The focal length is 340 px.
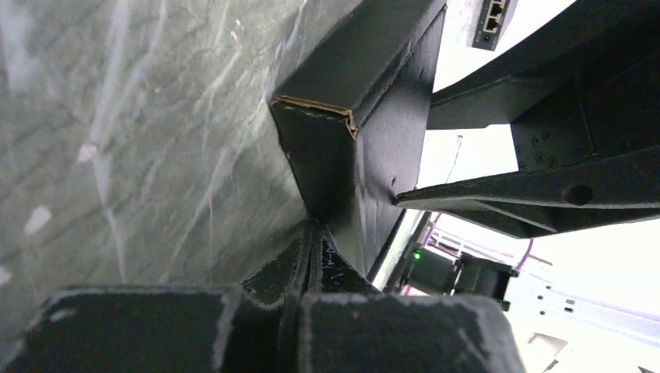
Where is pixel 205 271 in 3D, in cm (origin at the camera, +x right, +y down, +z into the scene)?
(-3.7, 2.5, 10.0)

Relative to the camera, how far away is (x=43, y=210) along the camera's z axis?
0.056 m

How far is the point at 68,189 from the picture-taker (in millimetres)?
58

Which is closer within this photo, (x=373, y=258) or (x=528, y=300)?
(x=373, y=258)

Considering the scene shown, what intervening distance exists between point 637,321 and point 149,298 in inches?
19.65

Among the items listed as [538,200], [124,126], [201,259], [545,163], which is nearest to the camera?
[124,126]

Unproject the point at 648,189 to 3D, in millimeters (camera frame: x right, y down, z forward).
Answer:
(110, 0, 115)

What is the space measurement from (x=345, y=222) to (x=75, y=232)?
95 mm

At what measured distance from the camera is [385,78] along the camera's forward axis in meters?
0.105

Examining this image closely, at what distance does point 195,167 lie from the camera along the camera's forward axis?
82 mm

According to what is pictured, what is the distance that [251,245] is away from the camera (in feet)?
0.386

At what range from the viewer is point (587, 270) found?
71.2 centimetres

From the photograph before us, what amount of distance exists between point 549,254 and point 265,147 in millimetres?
824

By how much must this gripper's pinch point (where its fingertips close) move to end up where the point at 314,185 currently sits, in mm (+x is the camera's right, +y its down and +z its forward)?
(1, -19, -23)

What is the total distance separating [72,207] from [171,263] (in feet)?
0.104

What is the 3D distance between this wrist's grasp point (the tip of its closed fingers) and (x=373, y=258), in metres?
0.048

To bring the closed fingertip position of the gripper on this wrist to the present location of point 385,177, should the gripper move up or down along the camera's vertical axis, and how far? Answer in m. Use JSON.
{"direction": "up", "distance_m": 0.022}

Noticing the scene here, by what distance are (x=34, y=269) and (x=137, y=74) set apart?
0.039 meters

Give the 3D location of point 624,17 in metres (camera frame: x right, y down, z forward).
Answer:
(0.112, -0.065, 0.126)

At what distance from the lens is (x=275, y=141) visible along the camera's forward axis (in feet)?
0.353

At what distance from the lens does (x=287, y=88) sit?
9.9 cm

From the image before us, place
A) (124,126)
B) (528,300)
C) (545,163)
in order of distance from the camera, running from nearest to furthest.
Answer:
(124,126)
(545,163)
(528,300)

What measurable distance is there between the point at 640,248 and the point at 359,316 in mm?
826

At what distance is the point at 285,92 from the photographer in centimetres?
9.8

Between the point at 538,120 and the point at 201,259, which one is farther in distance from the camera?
the point at 538,120

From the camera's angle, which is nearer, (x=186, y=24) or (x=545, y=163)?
(x=186, y=24)

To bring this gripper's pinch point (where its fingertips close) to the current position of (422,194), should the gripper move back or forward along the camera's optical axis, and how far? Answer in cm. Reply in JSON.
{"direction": "forward", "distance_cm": 1.8}
